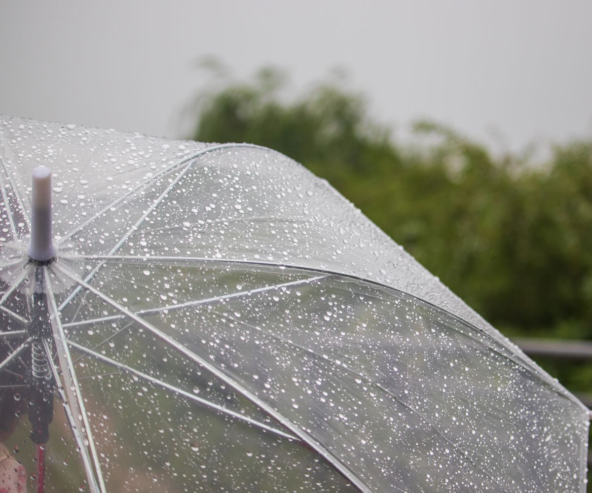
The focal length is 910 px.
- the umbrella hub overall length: 3 inches
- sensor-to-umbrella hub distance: 25 inches
